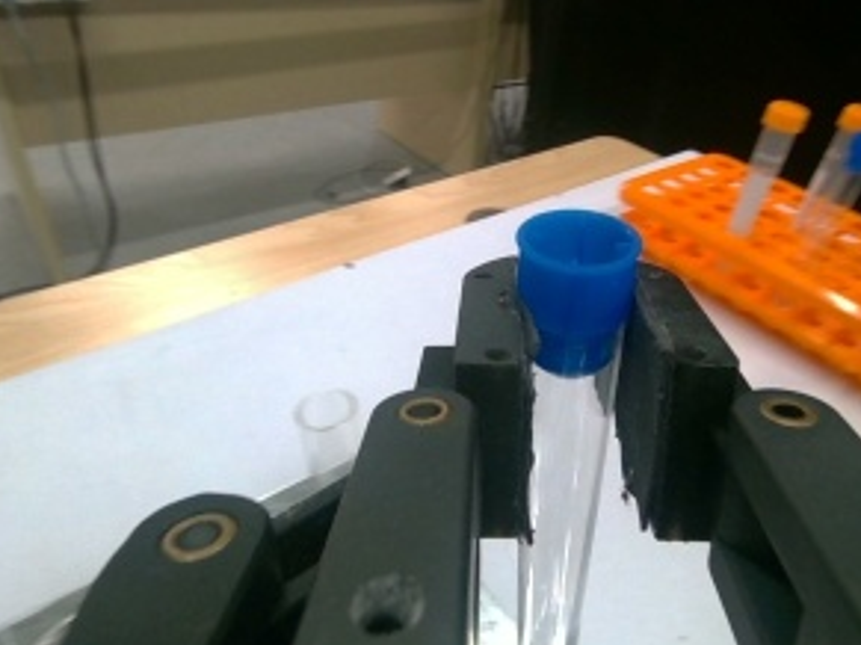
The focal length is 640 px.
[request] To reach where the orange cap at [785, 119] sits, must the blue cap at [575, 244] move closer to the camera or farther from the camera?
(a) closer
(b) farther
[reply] (b)
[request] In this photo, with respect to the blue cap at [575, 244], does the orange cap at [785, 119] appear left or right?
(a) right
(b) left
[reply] (a)
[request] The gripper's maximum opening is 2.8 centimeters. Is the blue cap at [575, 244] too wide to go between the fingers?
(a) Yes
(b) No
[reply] (b)
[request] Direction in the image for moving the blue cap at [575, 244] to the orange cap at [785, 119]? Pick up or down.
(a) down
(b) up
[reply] (b)
